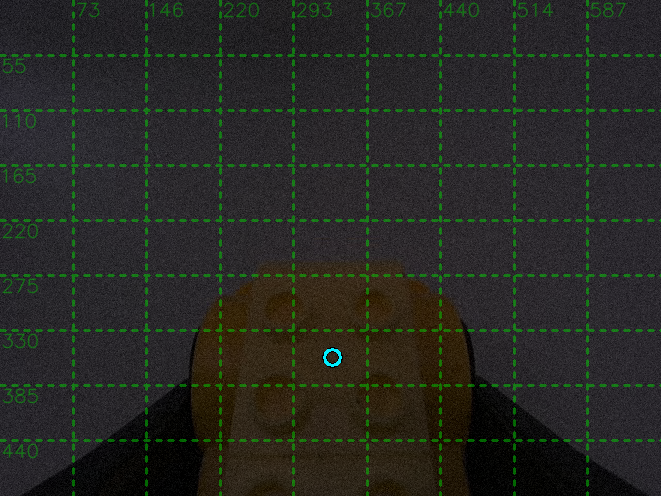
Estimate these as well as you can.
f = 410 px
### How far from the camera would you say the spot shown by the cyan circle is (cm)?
Somewhere near 7.1 cm.

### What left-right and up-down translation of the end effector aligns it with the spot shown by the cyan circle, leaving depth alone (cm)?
0.1 cm left and 2.6 cm up to line up with the spot shown by the cyan circle.

